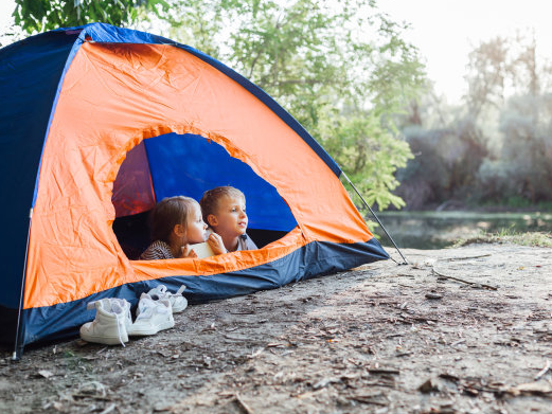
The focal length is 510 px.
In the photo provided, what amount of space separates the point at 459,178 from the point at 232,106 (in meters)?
16.6

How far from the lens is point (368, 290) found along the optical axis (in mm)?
3085

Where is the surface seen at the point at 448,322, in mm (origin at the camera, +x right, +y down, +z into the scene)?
(804, 538, 2374)

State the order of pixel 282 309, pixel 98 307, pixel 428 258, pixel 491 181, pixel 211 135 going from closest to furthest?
1. pixel 98 307
2. pixel 282 309
3. pixel 211 135
4. pixel 428 258
5. pixel 491 181

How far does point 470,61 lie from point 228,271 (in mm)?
24149

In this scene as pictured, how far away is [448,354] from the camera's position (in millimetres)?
1963

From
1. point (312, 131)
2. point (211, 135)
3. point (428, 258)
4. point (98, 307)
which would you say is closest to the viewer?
point (98, 307)

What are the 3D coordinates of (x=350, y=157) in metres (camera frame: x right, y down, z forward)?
(1.19, -0.80, 8.16)

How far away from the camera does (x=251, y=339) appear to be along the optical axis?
2248mm

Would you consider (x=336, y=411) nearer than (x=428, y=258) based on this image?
Yes

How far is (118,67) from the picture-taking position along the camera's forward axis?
3.00 metres

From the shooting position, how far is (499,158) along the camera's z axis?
1823cm

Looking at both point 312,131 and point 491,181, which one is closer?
point 312,131

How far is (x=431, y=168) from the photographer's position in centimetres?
1831

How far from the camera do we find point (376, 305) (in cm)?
272

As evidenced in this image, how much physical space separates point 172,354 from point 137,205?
275 centimetres

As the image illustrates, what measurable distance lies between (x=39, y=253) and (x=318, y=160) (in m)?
2.14

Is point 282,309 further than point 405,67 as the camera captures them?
No

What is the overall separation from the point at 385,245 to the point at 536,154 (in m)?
9.39

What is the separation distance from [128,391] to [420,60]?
743 centimetres

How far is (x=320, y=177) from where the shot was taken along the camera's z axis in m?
3.82

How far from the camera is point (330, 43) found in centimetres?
762

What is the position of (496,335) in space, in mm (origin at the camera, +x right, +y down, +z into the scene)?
(931, 542, 2156)
